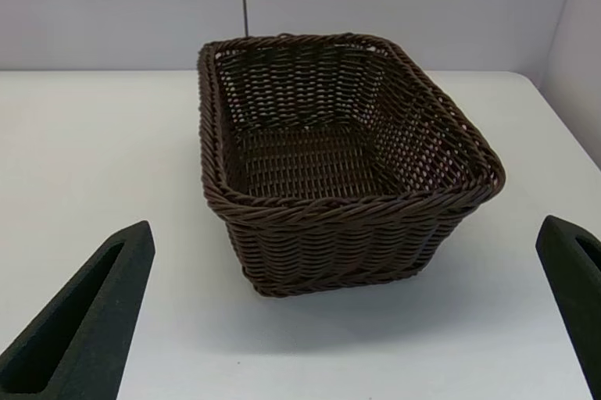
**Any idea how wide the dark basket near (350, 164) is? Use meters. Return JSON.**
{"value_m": 0.191}

